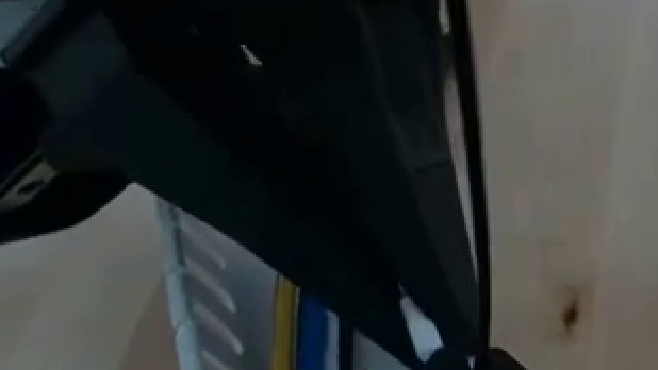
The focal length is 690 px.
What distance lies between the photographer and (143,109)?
0.406ft

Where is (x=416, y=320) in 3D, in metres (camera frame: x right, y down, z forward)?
(0.016, 0.025, 0.126)

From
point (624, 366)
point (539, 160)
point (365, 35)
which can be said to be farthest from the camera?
point (539, 160)

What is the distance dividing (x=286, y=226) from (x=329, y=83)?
1.05 inches

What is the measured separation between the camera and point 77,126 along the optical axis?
12.8 centimetres

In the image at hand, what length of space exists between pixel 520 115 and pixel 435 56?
0.343 ft

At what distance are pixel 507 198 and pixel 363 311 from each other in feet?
0.278

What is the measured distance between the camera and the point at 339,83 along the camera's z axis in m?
0.117

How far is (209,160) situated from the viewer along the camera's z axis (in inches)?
4.92

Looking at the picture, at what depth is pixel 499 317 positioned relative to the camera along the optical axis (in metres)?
0.171

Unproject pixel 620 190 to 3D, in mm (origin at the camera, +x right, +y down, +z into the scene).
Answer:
(80, 1, 183)

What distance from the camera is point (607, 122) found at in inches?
7.90

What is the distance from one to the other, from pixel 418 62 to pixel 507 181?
92 millimetres

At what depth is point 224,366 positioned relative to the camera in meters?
0.161

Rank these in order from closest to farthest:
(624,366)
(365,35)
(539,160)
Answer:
1. (365,35)
2. (624,366)
3. (539,160)

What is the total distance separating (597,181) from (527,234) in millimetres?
26

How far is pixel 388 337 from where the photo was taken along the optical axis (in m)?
0.127

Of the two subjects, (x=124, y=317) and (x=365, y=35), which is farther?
(x=124, y=317)

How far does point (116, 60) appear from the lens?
4.80 inches

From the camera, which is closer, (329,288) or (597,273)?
(329,288)

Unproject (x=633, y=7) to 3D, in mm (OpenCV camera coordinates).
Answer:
(102, -60, 229)

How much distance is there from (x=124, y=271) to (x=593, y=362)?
15.1cm

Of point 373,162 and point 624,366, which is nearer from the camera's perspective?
point 373,162
